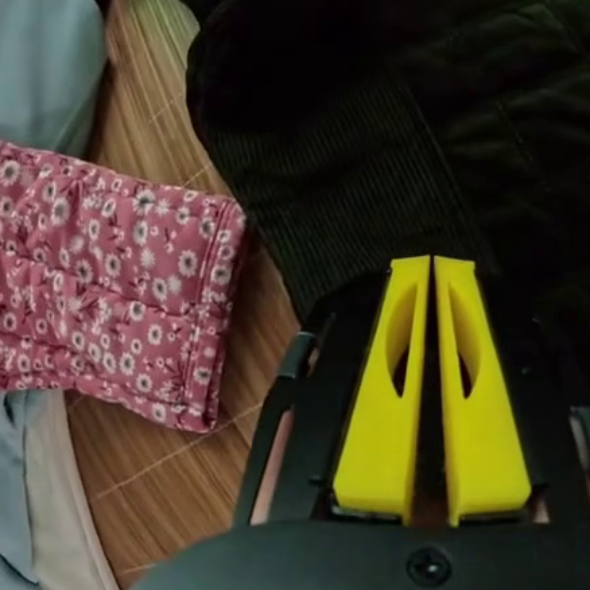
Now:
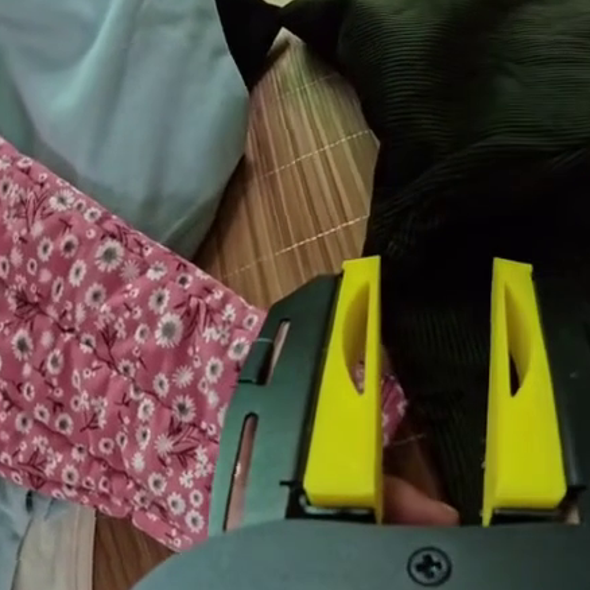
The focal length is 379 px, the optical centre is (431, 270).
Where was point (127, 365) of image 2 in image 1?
[39, 252]
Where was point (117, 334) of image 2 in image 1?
[27, 230]
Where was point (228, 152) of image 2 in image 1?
[91, 62]
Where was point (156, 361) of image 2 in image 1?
[57, 239]
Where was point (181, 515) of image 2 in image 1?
[101, 362]
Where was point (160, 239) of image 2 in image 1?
[49, 147]
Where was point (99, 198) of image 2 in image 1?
out of view
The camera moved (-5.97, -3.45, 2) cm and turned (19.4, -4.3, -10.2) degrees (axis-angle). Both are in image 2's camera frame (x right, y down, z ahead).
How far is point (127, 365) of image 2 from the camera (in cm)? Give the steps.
Same point in image 1: (39, 252)
Lens distortion: too large to triangulate
Depth ≈ 12.0 cm
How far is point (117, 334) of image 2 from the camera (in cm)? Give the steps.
Same point in image 1: (27, 230)
Lens distortion: too large to triangulate
Depth ≈ 11.9 cm
